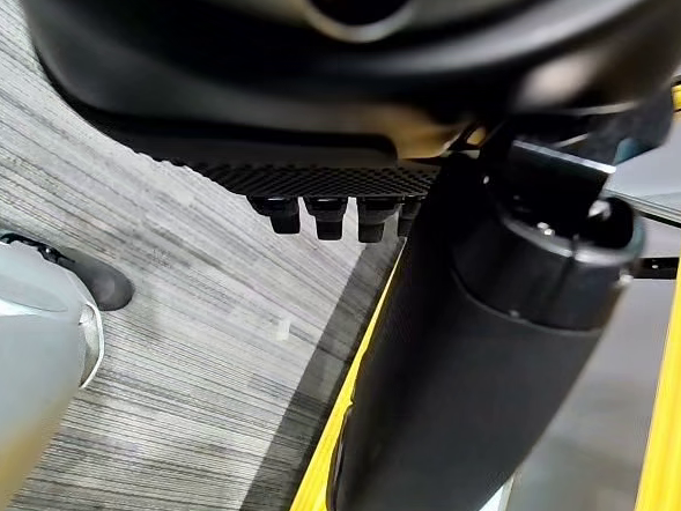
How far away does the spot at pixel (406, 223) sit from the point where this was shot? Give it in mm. 177 millimeters.
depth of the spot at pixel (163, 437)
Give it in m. 0.577 meters.
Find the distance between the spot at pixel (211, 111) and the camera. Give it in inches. 2.1 inches.
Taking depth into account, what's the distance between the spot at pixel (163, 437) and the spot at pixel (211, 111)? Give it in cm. 67.0 centimeters.
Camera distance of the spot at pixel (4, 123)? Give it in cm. 46.0 centimeters.
